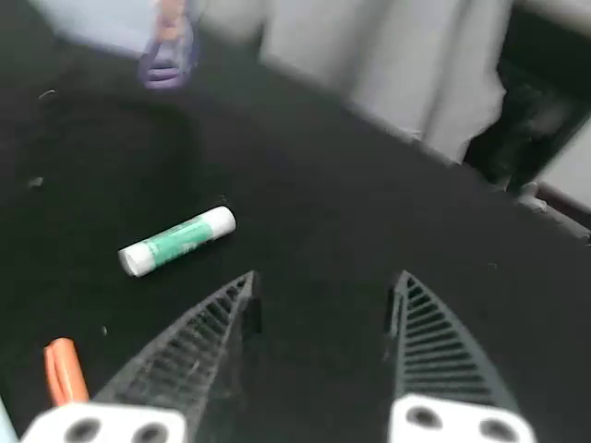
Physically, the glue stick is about 0.086m in length.
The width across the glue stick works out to 0.020m.
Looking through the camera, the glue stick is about 0.294m away.
